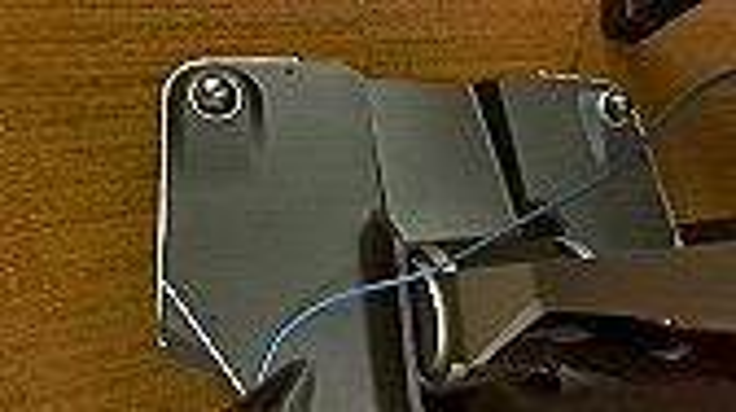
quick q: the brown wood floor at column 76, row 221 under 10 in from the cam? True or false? false
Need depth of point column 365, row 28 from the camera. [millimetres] 777 mm
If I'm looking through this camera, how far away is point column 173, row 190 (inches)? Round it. 16 in
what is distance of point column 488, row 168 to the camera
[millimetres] 540 mm
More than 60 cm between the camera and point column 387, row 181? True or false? false
